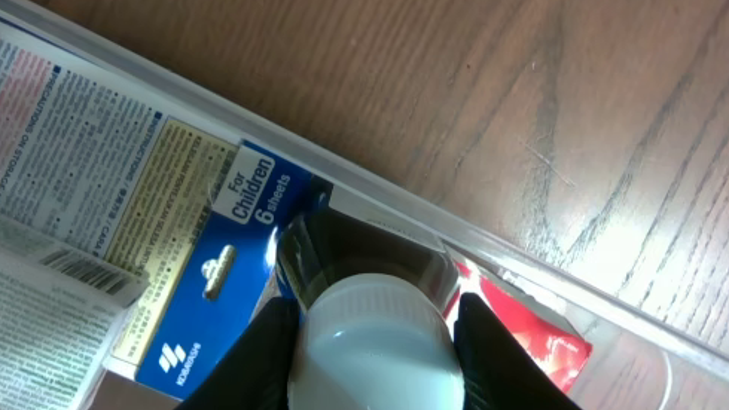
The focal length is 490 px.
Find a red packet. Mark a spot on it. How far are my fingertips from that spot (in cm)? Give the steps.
Where the fingertips would meet: pixel (356, 322), depth ~ 9.5 cm
Red packet: pixel (548, 337), depth ~ 18.0 cm
Forward = object depth - fingertip depth = 18.0 - 9.5 = 8.5 cm
Right of the fingertips ~ 7.1 cm
Down from the fingertips ~ 3.6 cm
Total distance = sqrt(forward**2 + right**2 + down**2) = sqrt(8.5**2 + 7.1**2 + 3.6**2) = 11.6 cm
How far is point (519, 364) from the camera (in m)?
0.063
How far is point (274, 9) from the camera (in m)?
0.204
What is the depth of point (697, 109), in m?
0.214
